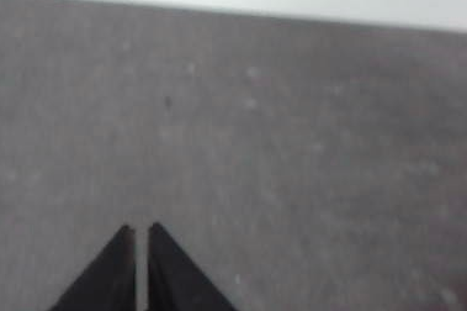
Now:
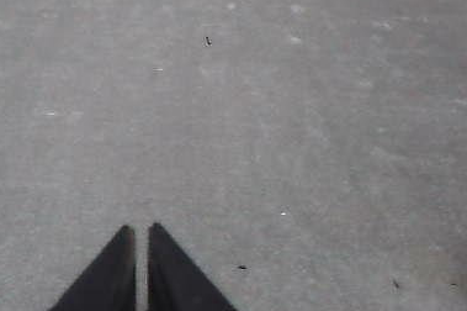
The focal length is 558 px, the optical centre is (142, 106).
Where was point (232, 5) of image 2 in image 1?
[191, 67]
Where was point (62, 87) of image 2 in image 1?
[22, 147]
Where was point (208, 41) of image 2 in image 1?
[168, 103]
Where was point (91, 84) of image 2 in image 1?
[52, 145]
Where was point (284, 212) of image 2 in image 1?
[238, 278]
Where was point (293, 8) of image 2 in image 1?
[250, 71]
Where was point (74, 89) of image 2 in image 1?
[35, 150]
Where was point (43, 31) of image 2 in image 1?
[6, 90]
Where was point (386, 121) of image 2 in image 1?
[335, 185]
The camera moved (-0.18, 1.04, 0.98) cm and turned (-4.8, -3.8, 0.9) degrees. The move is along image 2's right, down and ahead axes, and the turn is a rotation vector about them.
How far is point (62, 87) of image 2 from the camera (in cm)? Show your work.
Same point in image 1: (22, 147)
Lens distortion: small
With the camera's turn undone = (22, 147) rotated by (4.8, 3.8, -0.9) degrees = (61, 102)
Disparity in y = 102 − 87 = 15 px
Pixels from centre = 102 − 106 = -4 px
Depth = (focal length × move down − pixels from centre × move ahead) ÷ disparity = (558 × 1.04 − (-4) × 0.98) ÷ 15 = (580.32 − (-3.92)) ÷ 15 = 584.24 ÷ 15 = 38.9 cm
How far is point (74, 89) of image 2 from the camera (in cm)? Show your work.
Same point in image 1: (35, 150)
Lens distortion: small
With the camera's turn undone = (35, 150) rotated by (4.8, 3.8, -0.9) degrees = (74, 104)
Disparity in y = 104 − 89 = 15 px
Pixels from centre = 104 − 106 = -2 px
Depth = (focal length × move down − pixels from centre × move ahead) ÷ disparity = (558 × 1.04 − (-2) × 0.98) ÷ 15 = (580.32 − (-1.96)) ÷ 15 = 582.28 ÷ 15 = 38.8 cm
